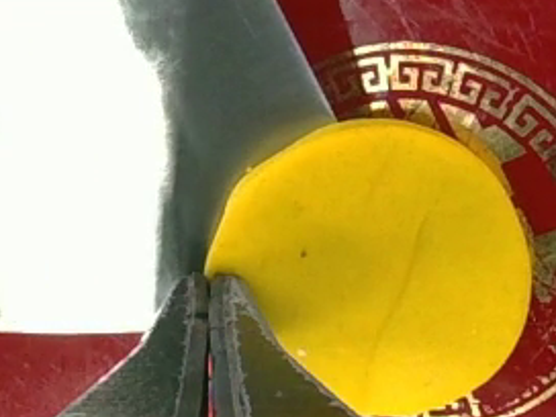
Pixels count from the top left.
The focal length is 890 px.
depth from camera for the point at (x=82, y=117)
The point at (x=82, y=117) sits about 0.151 meters away.

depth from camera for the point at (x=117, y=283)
The point at (x=117, y=283) sits about 0.158 meters away.

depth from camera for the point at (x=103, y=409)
The point at (x=103, y=409) sits about 0.088 meters away.

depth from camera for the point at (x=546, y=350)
The point at (x=546, y=350) sits about 0.153 meters away.

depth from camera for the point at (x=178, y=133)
The point at (x=178, y=133) sits about 0.150 meters away.

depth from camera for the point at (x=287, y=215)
The point at (x=287, y=215) sits about 0.142 meters away.

